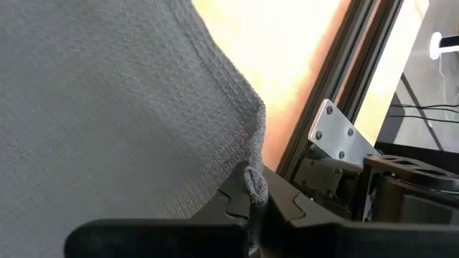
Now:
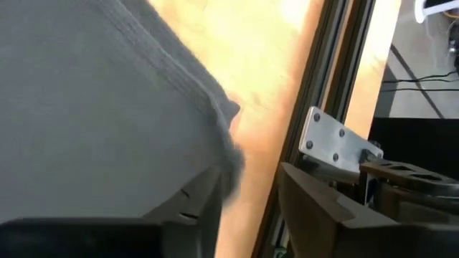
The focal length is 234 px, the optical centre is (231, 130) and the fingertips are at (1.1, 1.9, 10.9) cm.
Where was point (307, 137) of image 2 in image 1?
[317, 127]
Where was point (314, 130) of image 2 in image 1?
[325, 121]
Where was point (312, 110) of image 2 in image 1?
[325, 102]
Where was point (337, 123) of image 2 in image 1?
[347, 121]
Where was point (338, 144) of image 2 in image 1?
[345, 142]
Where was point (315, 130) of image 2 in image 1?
[326, 122]
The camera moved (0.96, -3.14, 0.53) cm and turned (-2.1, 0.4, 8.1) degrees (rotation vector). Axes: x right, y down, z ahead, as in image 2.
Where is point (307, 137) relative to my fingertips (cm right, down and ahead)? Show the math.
In image 1: (317, 127)
Lens distortion: small
With the camera's turn undone = (317, 127) rotated by (2.1, -0.4, -8.1) degrees = (313, 106)
Parallax in y = 106 - 137 = -31 px
Pixels from centre = 106 - 130 = -24 px
Depth = (focal length × move down - pixels from centre × move ahead) / parallax = (234 × (-3.14) - (-24) × 0.53) / (-31) = (-734.76 - (-12.72)) / (-31) = -722.04 / (-31) = 23.3 cm
Right of the camera = (x - centre x) × depth / focal length = (307 - 231) × 23.3 / 234 = 7.6 cm
Down from the camera = (y - centre y) × depth / focal length = (137 - 130) × 23.3 / 234 = 0.7 cm
Offset = (right, down, depth) - fingertips = (7.6, 0.7, 23.3) - (1.1, 1.9, 10.9) = (6.5, -1.2, 12.4) cm
Between the fingers? no
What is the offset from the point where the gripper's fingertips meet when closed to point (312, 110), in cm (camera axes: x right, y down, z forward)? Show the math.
In image 1: (325, 102)
Lens distortion: small
With the camera's turn undone = (325, 102) rotated by (2.1, -0.4, -8.1) degrees = (318, 80)
Parallax in y = 80 - 110 = -30 px
Pixels from centre = 80 - 130 = -50 px
Depth = (focal length × move down - pixels from centre × move ahead) / parallax = (234 × (-3.14) - (-50) × 0.53) / (-30) = (-734.76 - (-26.5)) / (-30) = -708.26 / (-30) = 23.6 cm
Right of the camera = (x - centre x) × depth / focal length = (312 - 231) × 23.6 / 234 = 8.2 cm
Down from the camera = (y - centre y) × depth / focal length = (110 - 130) × 23.6 / 234 = -2.0 cm
Offset = (right, down, depth) - fingertips = (8.2, -2.0, 23.6) - (1.1, 1.9, 10.9) = (7.1, -3.9, 12.7) cm
Between the fingers? no
